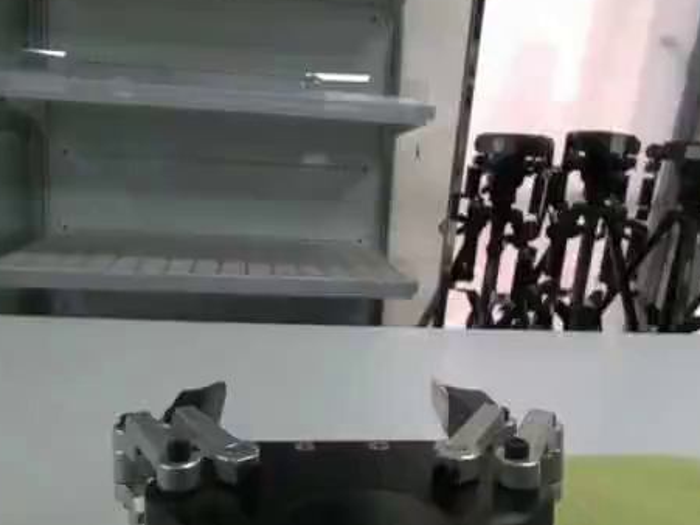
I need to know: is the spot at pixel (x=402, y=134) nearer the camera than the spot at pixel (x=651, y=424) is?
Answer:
No.
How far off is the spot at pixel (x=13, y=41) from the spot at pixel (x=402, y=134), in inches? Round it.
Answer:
The vector from the spot at pixel (x=402, y=134) to the spot at pixel (x=13, y=41) has a length of 38 inches.
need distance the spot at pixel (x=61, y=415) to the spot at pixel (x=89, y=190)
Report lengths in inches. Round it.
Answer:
The real-world distance between the spot at pixel (x=61, y=415) and the spot at pixel (x=89, y=190) is approximately 41 inches.
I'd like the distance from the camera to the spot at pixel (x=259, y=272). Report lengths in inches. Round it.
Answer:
The distance between the lens and the spot at pixel (x=259, y=272) is 43 inches.
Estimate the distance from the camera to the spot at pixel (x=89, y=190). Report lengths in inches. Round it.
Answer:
The z-distance from the camera to the spot at pixel (x=89, y=190) is 50 inches.
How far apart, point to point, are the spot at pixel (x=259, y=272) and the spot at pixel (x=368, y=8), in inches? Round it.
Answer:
The vector from the spot at pixel (x=259, y=272) to the spot at pixel (x=368, y=8) has a length of 30 inches.
